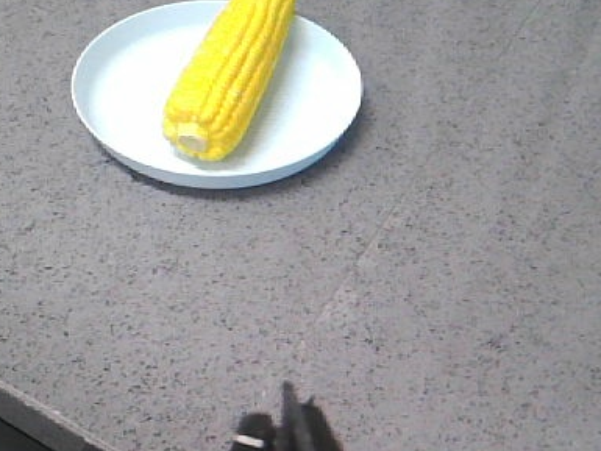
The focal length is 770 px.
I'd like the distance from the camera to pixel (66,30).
About 55.4 cm
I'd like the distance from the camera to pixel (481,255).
About 43.1 cm
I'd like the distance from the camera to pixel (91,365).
About 36.4 cm
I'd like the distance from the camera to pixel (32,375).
About 35.8 cm
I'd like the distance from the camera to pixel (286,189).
About 45.7 cm
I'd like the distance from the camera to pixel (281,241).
About 42.8 cm
